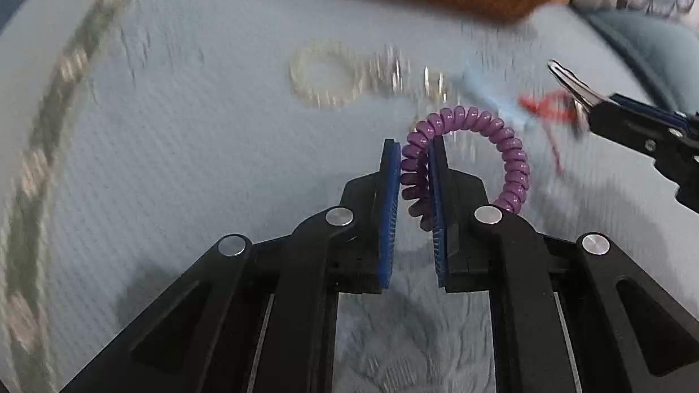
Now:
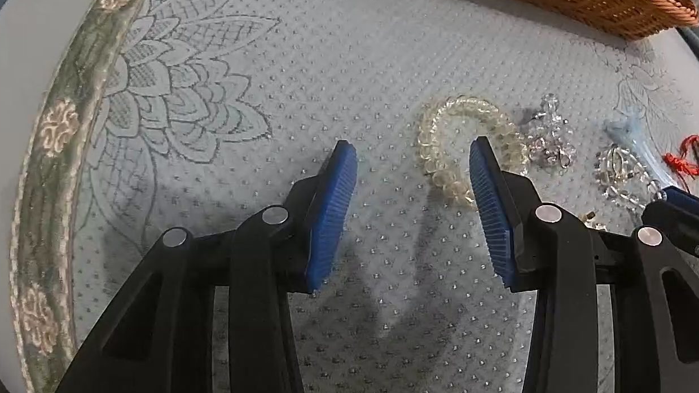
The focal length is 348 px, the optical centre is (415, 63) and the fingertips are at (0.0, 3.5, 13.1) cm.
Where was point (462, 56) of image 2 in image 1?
[337, 31]
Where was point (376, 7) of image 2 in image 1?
[281, 3]
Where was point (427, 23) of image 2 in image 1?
[316, 12]
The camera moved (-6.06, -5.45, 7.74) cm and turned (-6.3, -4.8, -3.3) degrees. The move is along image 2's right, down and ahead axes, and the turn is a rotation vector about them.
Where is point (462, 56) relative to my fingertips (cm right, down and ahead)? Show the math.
Match in image 1: (337, 31)
Lens distortion: small
With the camera's turn undone = (337, 31) rotated by (6.3, 4.8, 3.3) degrees = (369, -11)
Shift in x = 369 - 462 = -93 px
Pixels from centre = 369 - 415 = -46 px
Depth = (focal length · move right - pixels from centre · move ahead) / shift = (348 · (-6.06) - (-46) · 7.74) / (-93) = (-2108.88 - (-356.04)) / (-93) = -1752.84 / (-93) = 18.8 cm
Right of the camera = (x - centre x) · depth / focal length = (462 - 415) · 18.8 / 348 = 2.5 cm
Down from the camera = (y - centre y) · depth / focal length = (56 - 63) · 18.8 / 348 = -0.4 cm
Offset = (right, down, depth) - fingertips = (2.5, -0.4, 18.8) - (0.0, 3.5, 13.1) = (2.5, -3.9, 5.7) cm
If I closed now, would that point be between the fingertips? no
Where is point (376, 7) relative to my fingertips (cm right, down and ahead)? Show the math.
Match in image 1: (281, 3)
Lens distortion: too large to triangulate
Depth by eye ≈ 18.7 cm
Right of the camera = (x - centre x) · depth / focal length = (376 - 415) · 18.7 / 348 = -2.1 cm
Down from the camera = (y - centre y) · depth / focal length = (7 - 63) · 18.7 / 348 = -3.0 cm
Offset = (right, down, depth) - fingertips = (-2.1, -3.0, 18.7) - (0.0, 3.5, 13.1) = (-2.1, -6.5, 5.6) cm
If I closed now, would that point be between the fingertips? no
